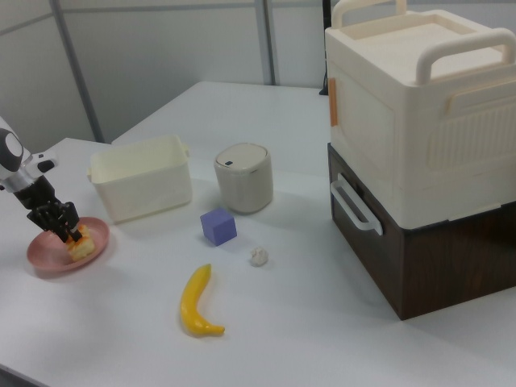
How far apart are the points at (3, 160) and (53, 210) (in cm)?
20.6
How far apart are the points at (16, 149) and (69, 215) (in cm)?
20.0
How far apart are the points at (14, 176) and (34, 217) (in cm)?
14.9
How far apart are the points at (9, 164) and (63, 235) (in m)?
0.287
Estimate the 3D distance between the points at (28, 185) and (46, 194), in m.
0.043
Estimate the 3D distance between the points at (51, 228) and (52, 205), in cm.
8.4
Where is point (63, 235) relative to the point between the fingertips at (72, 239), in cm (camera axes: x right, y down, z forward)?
-2.4, -0.8, 0.1
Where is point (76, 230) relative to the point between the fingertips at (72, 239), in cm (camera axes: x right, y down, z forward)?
1.8, -2.4, -2.8
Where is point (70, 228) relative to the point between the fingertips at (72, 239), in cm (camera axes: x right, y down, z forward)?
0.9, -2.8, -3.8
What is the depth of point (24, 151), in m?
1.061
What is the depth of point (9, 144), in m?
0.961
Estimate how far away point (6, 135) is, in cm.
96.7
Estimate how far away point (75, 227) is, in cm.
115.8
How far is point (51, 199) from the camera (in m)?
1.104
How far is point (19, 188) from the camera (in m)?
1.056
